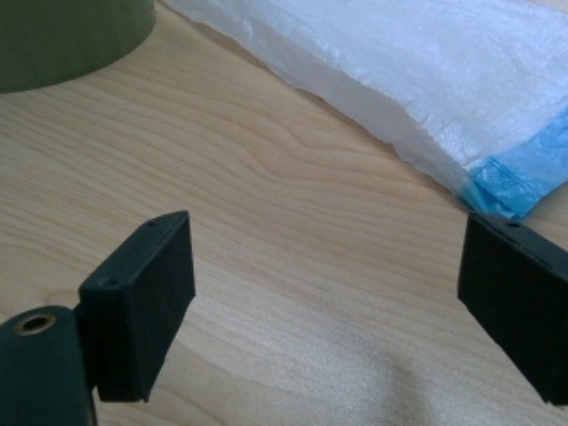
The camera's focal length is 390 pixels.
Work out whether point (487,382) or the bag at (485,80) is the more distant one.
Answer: the bag at (485,80)
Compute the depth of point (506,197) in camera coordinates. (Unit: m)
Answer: about 0.159m
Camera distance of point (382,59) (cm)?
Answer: about 24.1cm
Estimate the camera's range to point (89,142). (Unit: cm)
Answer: about 19.7cm
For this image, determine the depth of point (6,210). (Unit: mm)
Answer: about 169mm
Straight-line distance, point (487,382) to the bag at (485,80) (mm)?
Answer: about 178mm
